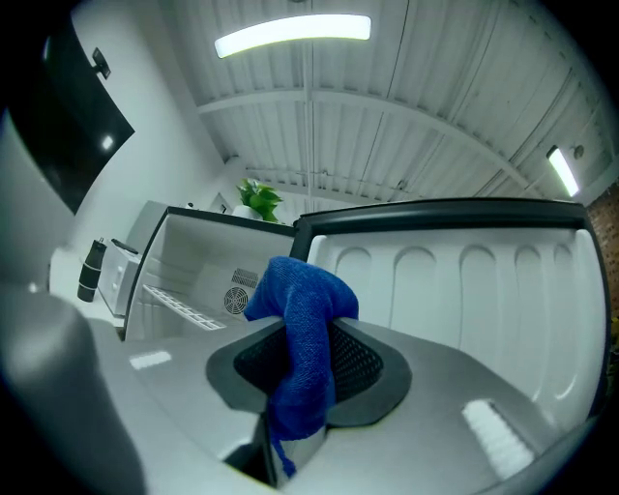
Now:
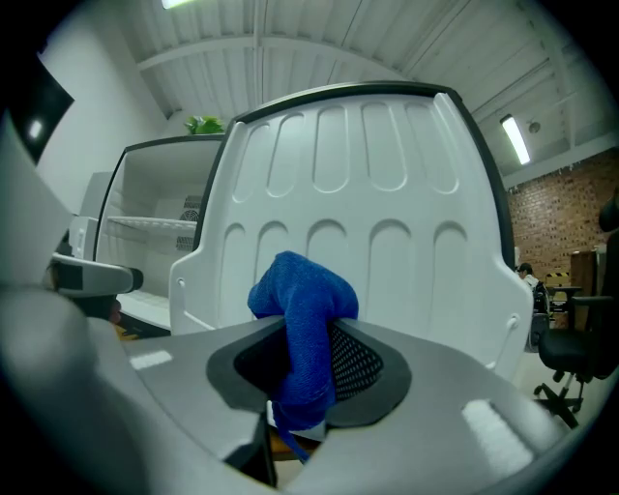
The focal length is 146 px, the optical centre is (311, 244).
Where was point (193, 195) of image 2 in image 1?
[244, 270]
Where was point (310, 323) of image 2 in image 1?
on the gripper
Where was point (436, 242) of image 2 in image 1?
moved
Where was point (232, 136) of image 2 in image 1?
hidden
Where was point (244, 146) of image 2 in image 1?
hidden
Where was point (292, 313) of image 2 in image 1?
on the gripper
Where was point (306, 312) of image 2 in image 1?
on the gripper
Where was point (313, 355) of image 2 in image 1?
on the gripper
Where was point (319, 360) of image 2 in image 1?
on the gripper
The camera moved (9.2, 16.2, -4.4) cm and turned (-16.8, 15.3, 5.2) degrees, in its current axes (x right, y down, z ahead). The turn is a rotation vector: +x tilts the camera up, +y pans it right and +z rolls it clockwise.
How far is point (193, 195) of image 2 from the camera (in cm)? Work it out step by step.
Same point in image 1: (244, 270)
Lens distortion: too large to triangulate
Depth by eye: about 42.9 cm
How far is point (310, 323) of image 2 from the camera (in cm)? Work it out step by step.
Same point in image 1: it moves with the camera, so can't triangulate
Depth by eye: about 8.3 cm
